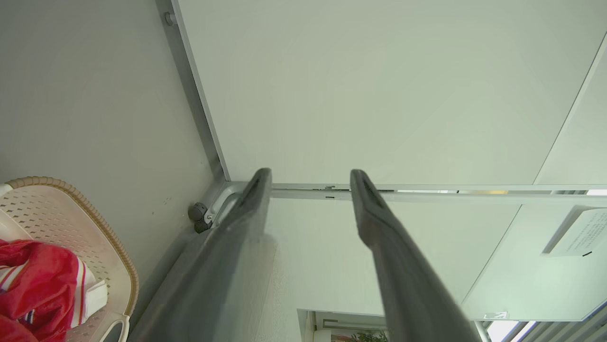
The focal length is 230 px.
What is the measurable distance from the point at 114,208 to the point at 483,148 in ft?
3.721

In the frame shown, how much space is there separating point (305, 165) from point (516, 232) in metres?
0.906

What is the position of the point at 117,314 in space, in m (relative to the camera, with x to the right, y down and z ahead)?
(-0.341, 0.245, 0.404)

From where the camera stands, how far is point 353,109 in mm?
759

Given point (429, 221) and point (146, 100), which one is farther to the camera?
point (429, 221)

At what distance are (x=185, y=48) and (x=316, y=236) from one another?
2.842ft

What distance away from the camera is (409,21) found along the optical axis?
61.5cm

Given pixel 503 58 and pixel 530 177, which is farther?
pixel 530 177

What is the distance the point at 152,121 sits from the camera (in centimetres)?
68.5

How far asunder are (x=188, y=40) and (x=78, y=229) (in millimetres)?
600

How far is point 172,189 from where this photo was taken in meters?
0.764

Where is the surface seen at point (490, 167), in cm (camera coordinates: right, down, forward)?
(68.8, -4.9, 83.1)

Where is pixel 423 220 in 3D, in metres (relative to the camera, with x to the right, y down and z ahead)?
(0.496, 0.165, 0.954)

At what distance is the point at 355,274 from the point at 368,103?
85.1cm

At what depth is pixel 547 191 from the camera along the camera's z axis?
2.674 feet

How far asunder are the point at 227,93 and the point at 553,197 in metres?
1.206

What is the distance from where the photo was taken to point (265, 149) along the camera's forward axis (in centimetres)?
86.1

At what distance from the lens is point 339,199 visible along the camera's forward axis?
0.948 m

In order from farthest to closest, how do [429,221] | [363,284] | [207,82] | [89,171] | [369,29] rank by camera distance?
[363,284] > [429,221] > [207,82] > [369,29] > [89,171]

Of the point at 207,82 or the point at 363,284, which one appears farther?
the point at 363,284

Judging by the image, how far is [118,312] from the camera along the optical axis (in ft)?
1.329

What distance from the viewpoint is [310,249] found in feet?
3.645

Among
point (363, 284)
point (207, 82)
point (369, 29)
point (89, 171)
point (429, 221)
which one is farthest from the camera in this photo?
point (363, 284)
